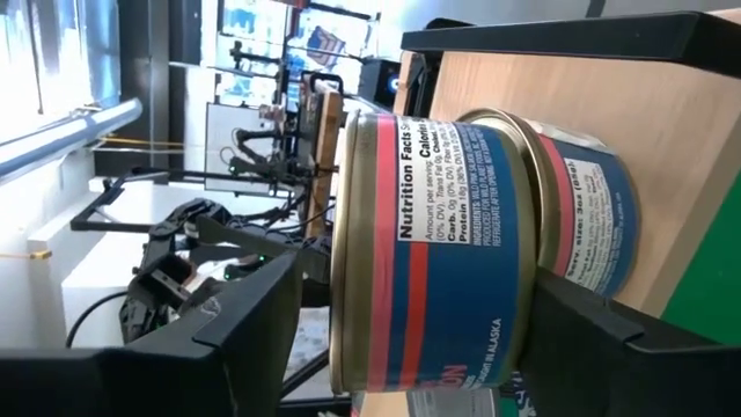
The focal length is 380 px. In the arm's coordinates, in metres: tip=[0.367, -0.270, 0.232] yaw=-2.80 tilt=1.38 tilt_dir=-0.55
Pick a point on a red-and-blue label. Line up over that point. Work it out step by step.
Red-and-blue label: pixel (428, 242)
Spot straight below the gripper: (616, 292)
Gap right in the image ≈ 0.026 m (as if seen from straight overhead; perspective puts the point's pixel left of the landing spot)
Gap up in the image ≈ -0.003 m
Image right, in the arm's axes = (cos(yaw), sin(yaw)) = (cos(-2.80), sin(-2.80)) = (-0.942, -0.335)
Image up, in the arm's axes = (-sin(yaw), cos(yaw)) = (0.335, -0.942)
Move = gap right * image right + gap up * image up = 0.026 * (-0.942, -0.335) + (-0.003) * (0.335, -0.942) = (-0.025, -0.006) m
New position = tip + move = (0.367, -0.270) + (-0.025, -0.006) = (0.342, -0.276) m
Distance to move = sqrt((-0.025)^2 + (-0.006)^2) = 0.026 m
Lined up already (within 0.02 m)? 0.026 >= 0.02, so no
